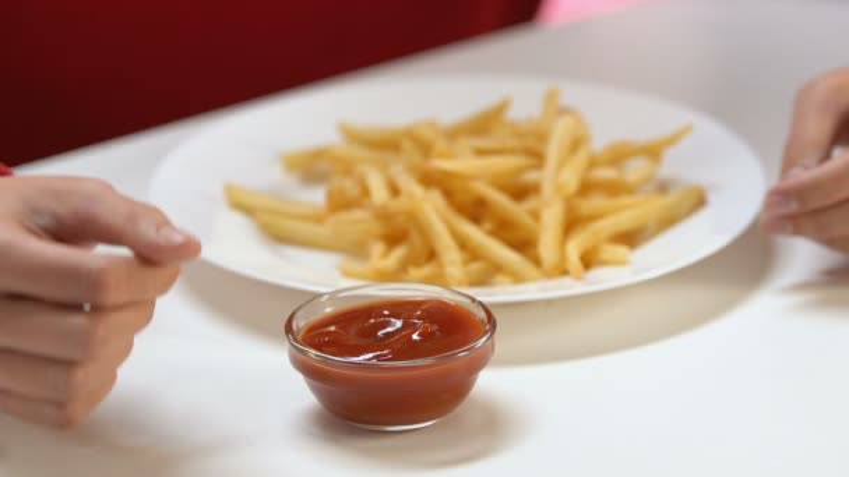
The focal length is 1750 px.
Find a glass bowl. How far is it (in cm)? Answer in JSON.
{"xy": [388, 378], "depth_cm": 56.7}
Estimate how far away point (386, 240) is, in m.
0.697
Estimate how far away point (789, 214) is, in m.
0.677
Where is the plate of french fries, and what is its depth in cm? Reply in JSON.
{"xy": [462, 186], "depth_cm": 69.8}
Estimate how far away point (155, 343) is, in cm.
65.5
